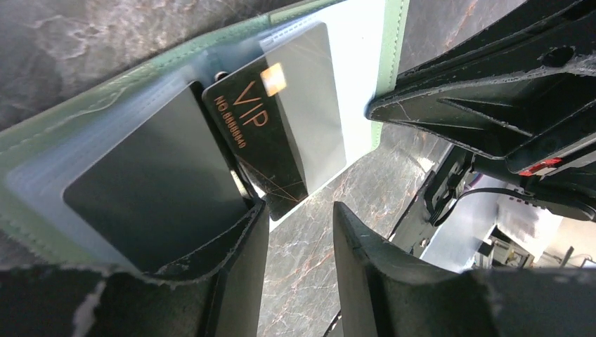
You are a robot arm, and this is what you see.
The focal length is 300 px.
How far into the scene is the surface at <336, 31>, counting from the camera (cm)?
The depth is 12.0 centimeters.
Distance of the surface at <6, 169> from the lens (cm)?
The depth is 7.8 centimeters.
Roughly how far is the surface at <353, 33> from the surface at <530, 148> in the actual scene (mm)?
Best guess: 107 millimeters.
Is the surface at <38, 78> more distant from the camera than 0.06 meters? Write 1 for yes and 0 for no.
1
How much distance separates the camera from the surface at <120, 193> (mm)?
I'd estimate 98 millimeters.
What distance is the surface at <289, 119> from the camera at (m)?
It's roughly 0.128 meters from the lens.
